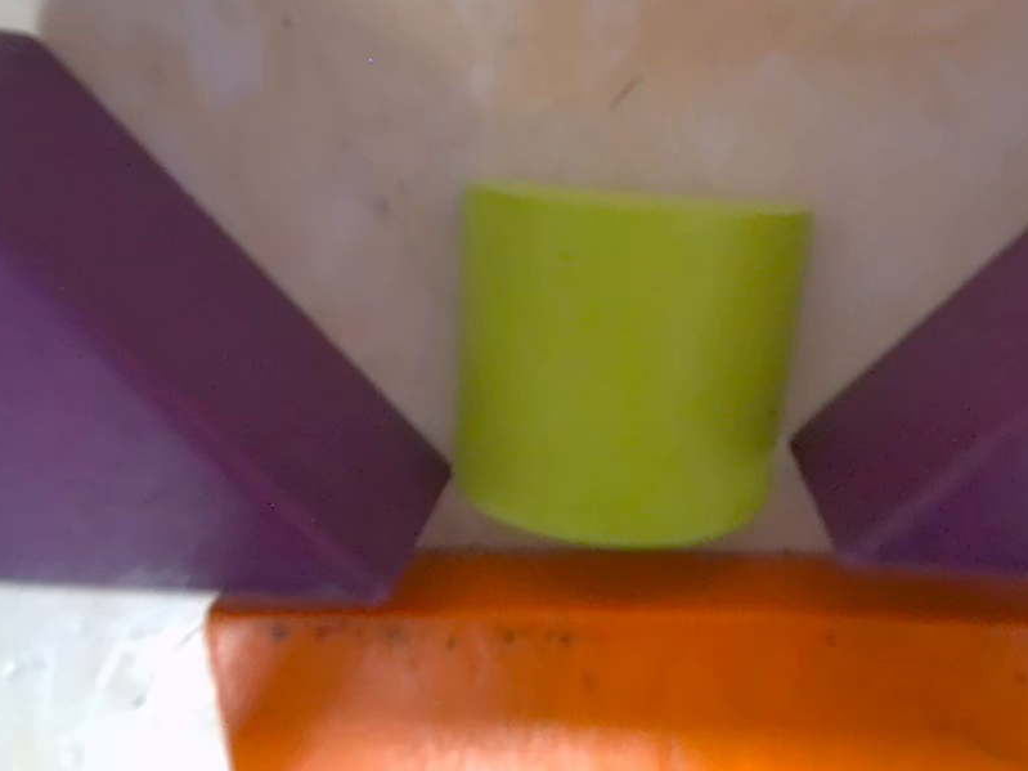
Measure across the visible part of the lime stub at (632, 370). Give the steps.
True size ≈ 3.3 cm
Endpoints: (457, 357), (786, 383)
Size in pixels = √((786 - 457)² + (383 - 357)²) = 330 px
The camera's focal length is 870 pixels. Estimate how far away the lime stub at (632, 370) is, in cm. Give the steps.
Depth = focal length × true size / size in pixels = 870 × 3.3 / 330 = 8.7 cm
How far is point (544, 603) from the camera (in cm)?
9.2
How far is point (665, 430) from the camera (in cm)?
8.2
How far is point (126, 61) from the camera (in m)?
0.09
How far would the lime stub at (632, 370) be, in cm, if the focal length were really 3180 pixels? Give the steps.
Depth = focal length × true size / size in pixels = 3180 × 3.3 / 330 = 31.8 cm
